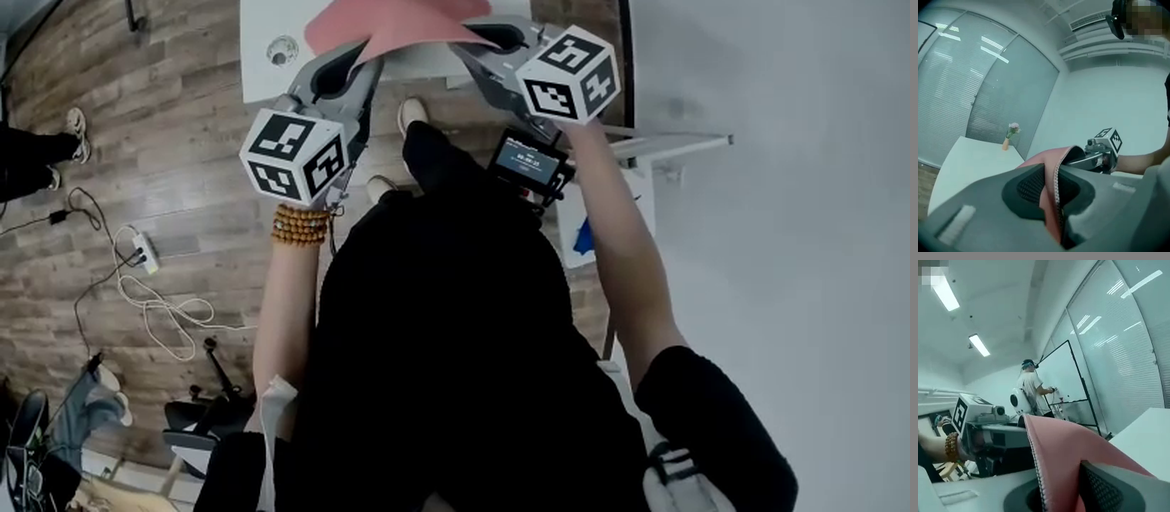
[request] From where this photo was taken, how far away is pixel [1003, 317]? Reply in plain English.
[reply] Seen from the camera, pixel [1003, 317] lies at a depth of 11.0 feet.
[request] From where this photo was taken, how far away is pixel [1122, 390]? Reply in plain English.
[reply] Seen from the camera, pixel [1122, 390] lies at a depth of 3.9 feet.
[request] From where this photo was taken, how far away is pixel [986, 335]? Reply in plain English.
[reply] Seen from the camera, pixel [986, 335] lies at a depth of 12.8 feet.
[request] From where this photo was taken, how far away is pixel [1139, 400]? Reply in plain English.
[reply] Seen from the camera, pixel [1139, 400] lies at a depth of 3.1 feet.
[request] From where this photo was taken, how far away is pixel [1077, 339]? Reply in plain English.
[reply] Seen from the camera, pixel [1077, 339] lies at a depth of 5.9 feet.
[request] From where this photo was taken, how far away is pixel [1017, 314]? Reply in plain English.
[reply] Seen from the camera, pixel [1017, 314] lies at a depth of 11.1 feet.
